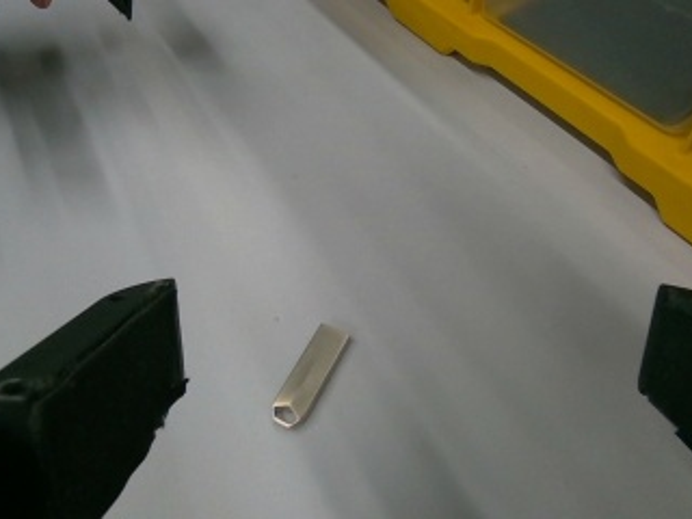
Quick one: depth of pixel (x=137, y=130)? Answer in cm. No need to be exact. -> 26 centimetres, roughly.
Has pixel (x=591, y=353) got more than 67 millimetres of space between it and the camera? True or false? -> true
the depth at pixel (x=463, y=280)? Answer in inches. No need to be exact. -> The camera is 7 inches from pixel (x=463, y=280).
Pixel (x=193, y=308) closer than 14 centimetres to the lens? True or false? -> false
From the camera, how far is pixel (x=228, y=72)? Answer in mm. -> Looks like 279 millimetres.
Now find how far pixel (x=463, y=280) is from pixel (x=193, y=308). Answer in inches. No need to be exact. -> That's roughly 4 inches.
